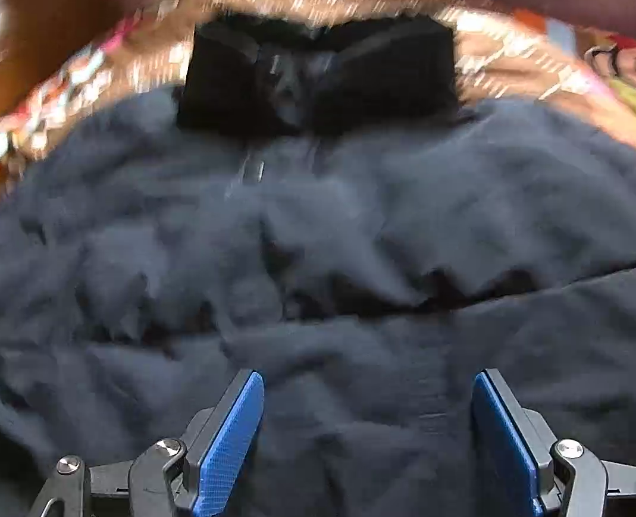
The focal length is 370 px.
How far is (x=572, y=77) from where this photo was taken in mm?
267

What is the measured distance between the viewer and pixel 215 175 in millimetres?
256

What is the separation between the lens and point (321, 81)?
273 millimetres

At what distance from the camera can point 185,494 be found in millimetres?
64

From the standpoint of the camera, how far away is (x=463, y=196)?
0.169 m

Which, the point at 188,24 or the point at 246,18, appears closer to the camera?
the point at 246,18

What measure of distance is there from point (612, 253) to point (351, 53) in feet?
0.784

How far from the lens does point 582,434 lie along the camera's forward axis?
0.302 feet

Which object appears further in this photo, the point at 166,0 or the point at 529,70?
the point at 166,0

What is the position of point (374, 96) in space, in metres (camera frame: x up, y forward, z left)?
(0.126, 0.261, -0.041)

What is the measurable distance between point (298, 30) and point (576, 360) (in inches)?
13.27

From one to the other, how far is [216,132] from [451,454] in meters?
0.280

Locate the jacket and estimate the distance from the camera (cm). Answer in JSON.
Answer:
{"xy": [362, 266], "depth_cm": 15.8}

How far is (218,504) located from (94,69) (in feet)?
2.742

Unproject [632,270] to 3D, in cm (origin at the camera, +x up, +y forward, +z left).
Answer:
(-0.3, 11.8, -13.8)

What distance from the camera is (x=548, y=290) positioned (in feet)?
0.428

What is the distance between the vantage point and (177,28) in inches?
23.75

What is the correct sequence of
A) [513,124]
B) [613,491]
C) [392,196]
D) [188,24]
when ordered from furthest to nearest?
[188,24] → [513,124] → [392,196] → [613,491]
